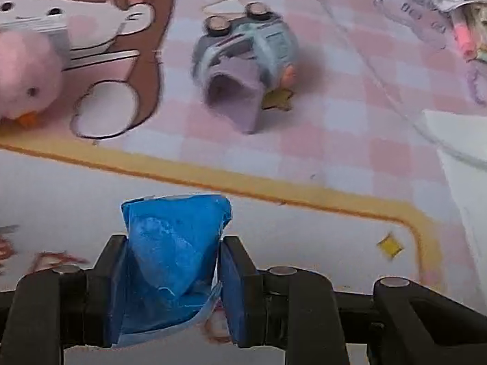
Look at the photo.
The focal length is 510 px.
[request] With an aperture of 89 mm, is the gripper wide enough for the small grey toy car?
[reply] Yes
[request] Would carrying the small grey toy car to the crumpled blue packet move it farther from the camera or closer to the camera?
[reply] closer
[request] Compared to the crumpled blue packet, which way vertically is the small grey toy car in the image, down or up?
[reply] up
